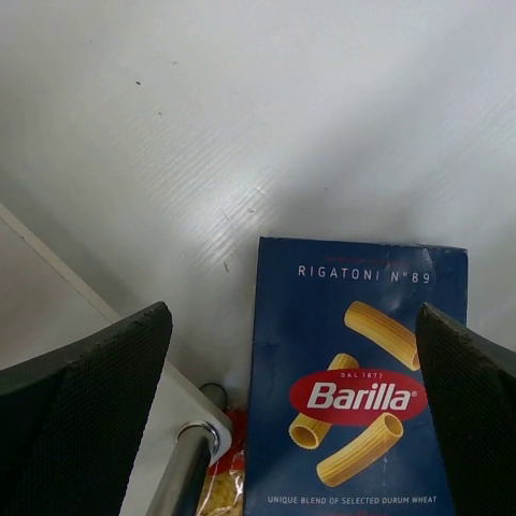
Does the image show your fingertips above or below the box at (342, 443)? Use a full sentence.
The fingertips appear above the box at (342, 443) in the image.
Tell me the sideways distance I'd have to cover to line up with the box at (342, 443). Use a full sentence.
Lining my fingers up with the box at (342, 443) takes a sideways move of 28 millimeters right.
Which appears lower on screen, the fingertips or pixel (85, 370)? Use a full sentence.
Pixel (85, 370) is lower in the picture.
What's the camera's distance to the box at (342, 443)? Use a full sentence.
Judging by eye, the box at (342, 443) is 261 millimeters from the camera.
